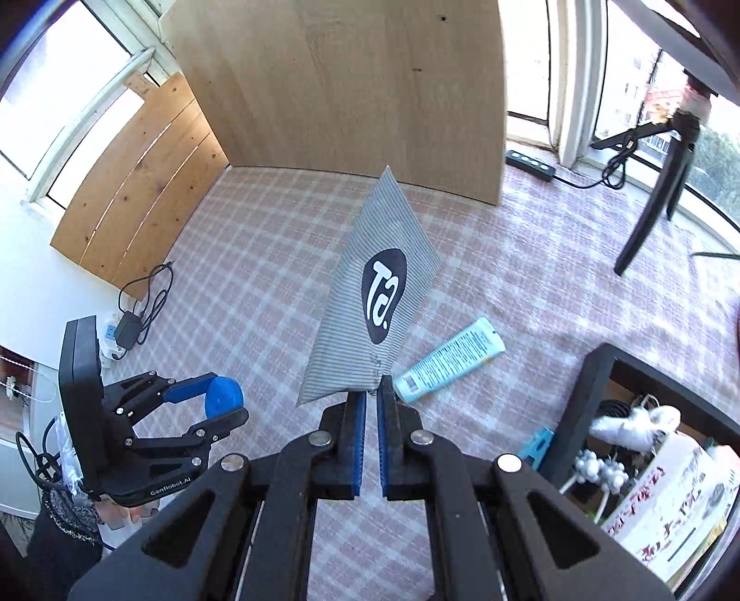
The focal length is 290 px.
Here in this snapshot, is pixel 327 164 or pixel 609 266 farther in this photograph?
pixel 327 164

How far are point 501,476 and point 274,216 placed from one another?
0.433m

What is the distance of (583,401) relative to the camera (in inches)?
6.37

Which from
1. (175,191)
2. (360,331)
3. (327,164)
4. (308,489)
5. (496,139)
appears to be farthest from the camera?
(175,191)

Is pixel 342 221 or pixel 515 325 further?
pixel 342 221

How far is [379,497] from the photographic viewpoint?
222 millimetres

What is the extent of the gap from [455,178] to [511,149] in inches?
4.53

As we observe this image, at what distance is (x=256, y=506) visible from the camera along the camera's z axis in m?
0.061

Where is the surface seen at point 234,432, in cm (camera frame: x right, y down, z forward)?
(-16.6, 15.1, 29.3)

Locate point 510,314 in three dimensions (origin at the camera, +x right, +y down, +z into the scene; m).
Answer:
(0.131, 0.005, 0.246)

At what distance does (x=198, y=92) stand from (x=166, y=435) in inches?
24.09

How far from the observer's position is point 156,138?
38.1 cm

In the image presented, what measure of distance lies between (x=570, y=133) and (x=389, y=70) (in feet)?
0.726

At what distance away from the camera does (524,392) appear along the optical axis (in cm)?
21.7

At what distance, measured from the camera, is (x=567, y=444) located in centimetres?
15.1

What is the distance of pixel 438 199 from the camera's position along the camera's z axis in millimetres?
318

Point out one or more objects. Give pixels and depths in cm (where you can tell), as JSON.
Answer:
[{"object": "light blue tube", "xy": [449, 361], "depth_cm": 23.9}, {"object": "grey striped pouch", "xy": [377, 296], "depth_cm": 11.9}, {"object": "black bin", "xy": [583, 393], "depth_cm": 17.0}, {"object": "tripod", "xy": [657, 185]}, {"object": "blue clip", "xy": [537, 444], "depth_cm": 18.8}]

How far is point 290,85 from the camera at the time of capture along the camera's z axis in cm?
27.8
